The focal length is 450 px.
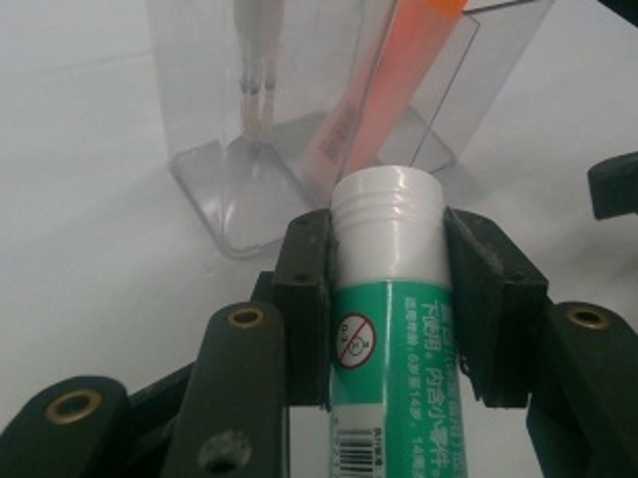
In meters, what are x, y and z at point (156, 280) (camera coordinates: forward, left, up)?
(0.160, 0.057, -0.015)

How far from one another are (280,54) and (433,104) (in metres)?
0.077

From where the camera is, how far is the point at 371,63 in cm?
12.3

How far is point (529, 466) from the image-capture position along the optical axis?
142mm

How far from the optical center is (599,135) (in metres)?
0.260

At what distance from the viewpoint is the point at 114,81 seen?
215 mm

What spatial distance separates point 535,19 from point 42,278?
0.191 m

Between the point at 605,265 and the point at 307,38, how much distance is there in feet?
0.573

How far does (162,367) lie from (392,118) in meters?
0.111

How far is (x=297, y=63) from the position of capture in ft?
0.353

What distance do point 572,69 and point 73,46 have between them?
0.305 m

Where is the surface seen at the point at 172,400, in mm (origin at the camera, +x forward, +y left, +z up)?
(68, 22, -24)

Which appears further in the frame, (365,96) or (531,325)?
(365,96)

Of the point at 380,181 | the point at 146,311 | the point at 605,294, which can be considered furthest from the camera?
the point at 605,294

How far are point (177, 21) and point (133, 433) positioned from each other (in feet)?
0.335

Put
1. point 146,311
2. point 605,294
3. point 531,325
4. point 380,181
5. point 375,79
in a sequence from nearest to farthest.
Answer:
point 531,325
point 380,181
point 375,79
point 146,311
point 605,294

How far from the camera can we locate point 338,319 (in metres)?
0.085

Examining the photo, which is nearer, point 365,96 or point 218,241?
point 365,96

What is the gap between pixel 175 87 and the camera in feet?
0.473

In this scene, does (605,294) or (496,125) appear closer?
(605,294)

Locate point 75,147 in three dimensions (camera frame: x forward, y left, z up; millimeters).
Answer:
(188, 99, 37)

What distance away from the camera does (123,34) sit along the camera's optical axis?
0.777ft

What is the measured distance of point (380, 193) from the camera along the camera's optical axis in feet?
0.302
